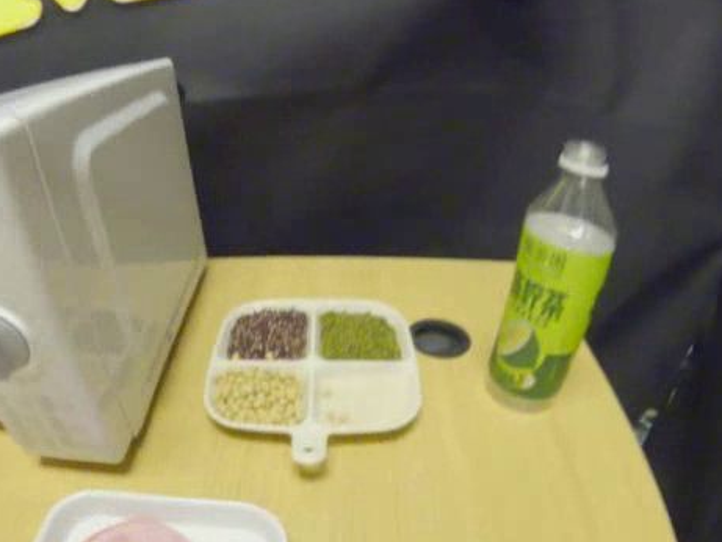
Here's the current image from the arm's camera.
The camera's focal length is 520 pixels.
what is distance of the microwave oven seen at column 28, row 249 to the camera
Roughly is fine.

around 19 cm

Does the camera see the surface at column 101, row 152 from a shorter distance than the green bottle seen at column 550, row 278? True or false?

true

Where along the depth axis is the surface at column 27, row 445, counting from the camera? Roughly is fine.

around 25 cm

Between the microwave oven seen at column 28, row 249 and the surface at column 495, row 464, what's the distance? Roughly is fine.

around 31 cm

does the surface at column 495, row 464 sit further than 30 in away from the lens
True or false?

false

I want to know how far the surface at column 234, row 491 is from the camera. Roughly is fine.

around 27 cm

